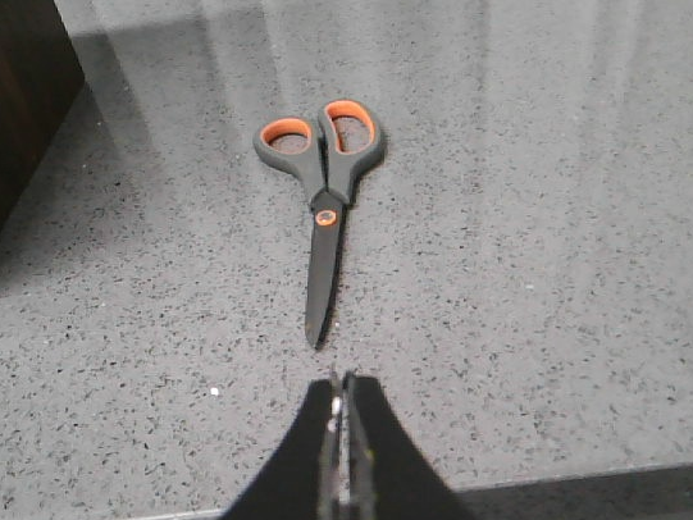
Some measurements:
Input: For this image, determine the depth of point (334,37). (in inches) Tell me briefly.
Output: From the lens, point (334,37) is about 20 in away.
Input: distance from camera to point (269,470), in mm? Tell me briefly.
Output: The depth of point (269,470) is 82 mm.
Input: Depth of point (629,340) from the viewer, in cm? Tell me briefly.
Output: The z-distance from the camera to point (629,340) is 26 cm.
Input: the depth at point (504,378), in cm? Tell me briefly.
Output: The z-distance from the camera to point (504,378) is 25 cm.
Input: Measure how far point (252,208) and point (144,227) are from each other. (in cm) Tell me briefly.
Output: The Euclidean distance from point (252,208) to point (144,227) measures 6 cm.
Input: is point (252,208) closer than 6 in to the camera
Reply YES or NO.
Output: NO
